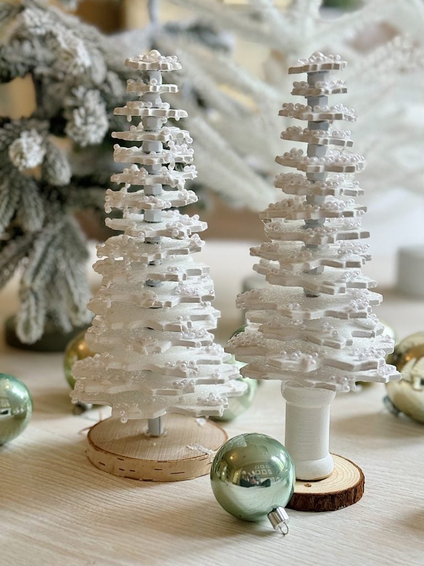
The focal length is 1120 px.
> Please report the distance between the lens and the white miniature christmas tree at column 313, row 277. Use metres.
It's about 0.55 metres away.
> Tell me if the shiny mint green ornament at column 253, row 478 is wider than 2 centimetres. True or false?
True
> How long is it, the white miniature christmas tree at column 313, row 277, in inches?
Around 8 inches, longest side.
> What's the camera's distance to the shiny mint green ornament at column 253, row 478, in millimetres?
I'd estimate 532 millimetres.
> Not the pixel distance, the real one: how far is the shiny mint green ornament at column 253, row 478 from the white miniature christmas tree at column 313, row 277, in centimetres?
Best guess: 10 centimetres.
